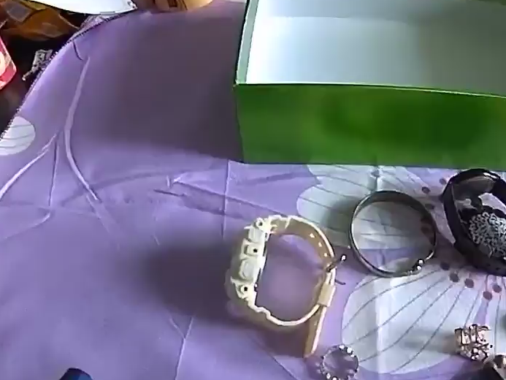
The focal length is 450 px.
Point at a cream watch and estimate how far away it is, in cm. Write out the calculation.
Location: (248, 259)
Edges: (230, 264), (332, 296)
Size in pixels = √((332 − 230)² + (296 − 264)²) = 107 px
Real size ≈ 5.8 cm
Depth = focal length × real size / size in pixels = 450 × 5.8 / 107 = 24.4 cm
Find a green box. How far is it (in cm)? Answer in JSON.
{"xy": [366, 61], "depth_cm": 37.4}
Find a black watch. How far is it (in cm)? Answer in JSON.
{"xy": [491, 239], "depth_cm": 27.8}
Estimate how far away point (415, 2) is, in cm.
38.8
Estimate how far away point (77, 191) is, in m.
0.310
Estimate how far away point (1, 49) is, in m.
0.377
